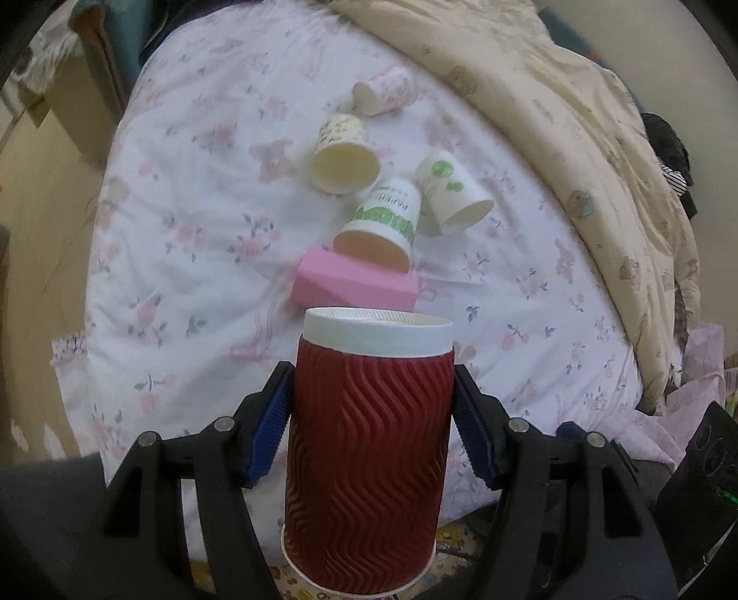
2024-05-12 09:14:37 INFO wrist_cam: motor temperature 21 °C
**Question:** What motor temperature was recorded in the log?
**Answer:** The log recorded a motor temperature of 21 °C.

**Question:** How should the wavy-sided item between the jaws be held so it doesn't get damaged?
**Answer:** Squeeze its sides gently and evenly so the walls don't crumple.

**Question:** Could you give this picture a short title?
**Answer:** Gripper at work over a bed

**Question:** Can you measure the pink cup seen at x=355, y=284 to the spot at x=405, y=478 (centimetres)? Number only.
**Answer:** 15.1

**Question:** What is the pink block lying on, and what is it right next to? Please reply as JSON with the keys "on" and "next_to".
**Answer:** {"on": "white floral sheet", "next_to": "paper cup with a green band"}

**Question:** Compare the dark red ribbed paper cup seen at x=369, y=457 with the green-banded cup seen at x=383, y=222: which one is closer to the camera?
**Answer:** dark red ribbed paper cup

